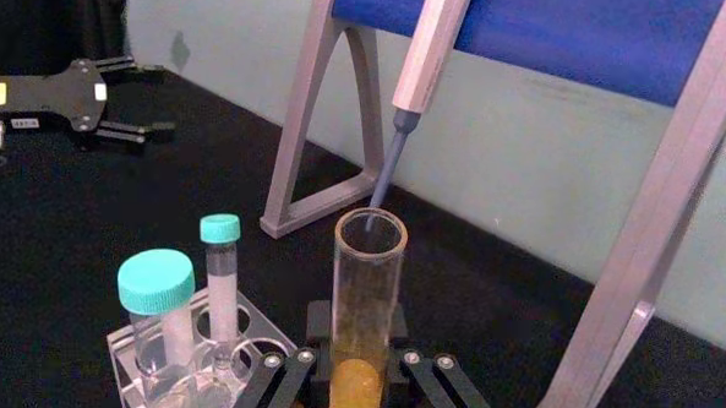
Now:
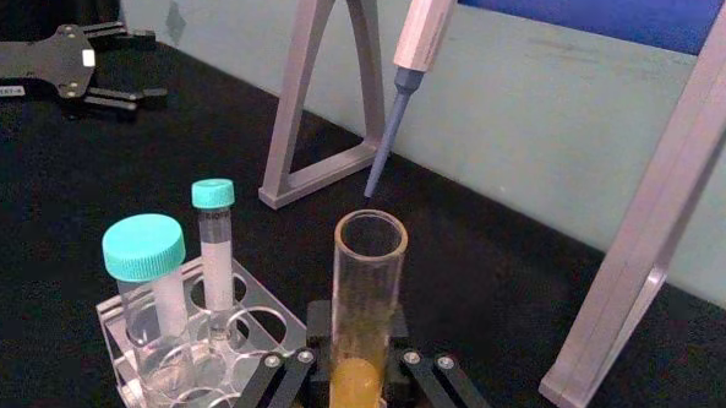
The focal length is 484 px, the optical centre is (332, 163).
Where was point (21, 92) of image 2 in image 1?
[35, 124]
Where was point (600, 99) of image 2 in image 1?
[589, 138]
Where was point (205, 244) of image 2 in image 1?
[211, 277]
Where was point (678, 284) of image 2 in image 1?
[666, 318]
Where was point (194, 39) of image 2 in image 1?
[198, 68]
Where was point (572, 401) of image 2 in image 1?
out of view
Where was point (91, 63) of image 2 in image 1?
[102, 97]
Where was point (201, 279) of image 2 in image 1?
[207, 310]
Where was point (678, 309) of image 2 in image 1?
[667, 342]
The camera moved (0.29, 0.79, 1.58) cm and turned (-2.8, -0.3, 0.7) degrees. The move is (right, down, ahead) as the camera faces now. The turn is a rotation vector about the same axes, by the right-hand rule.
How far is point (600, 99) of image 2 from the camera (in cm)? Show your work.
In image 1: (589, 138)
Lens distortion: small
Corrected for the turn = (589, 138) rotated by (2.8, 0.3, -0.7) degrees = (593, 111)
Parallax in y = 111 - 99 = 12 px
Pixels from centre = 111 - 163 = -52 px
Depth = (focal length * move down - pixels from centre * move ahead) / parallax = (484 * 0.79 - (-52) * 1.58) / 12 = (382.36 - (-82.16)) / 12 = 464.52 / 12 = 38.7 cm
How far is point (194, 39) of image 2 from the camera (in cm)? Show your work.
In image 1: (198, 68)
Lens distortion: small
Corrected for the turn = (198, 68) rotated by (2.8, 0.3, -0.7) degrees = (198, 45)
Parallax in y = 45 - 39 = 6 px, too small to triangulate
Depth by eye: about 80.5 cm
